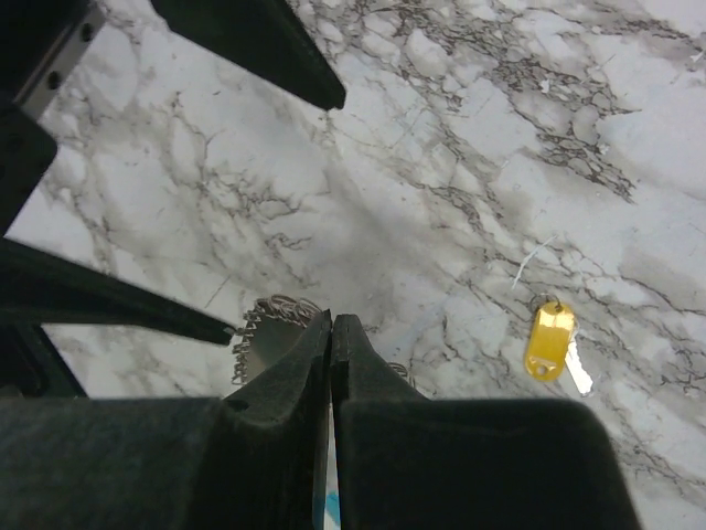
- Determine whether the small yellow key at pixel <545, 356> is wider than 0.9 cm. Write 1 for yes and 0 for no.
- 1
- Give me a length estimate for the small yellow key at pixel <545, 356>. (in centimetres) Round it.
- 5 cm
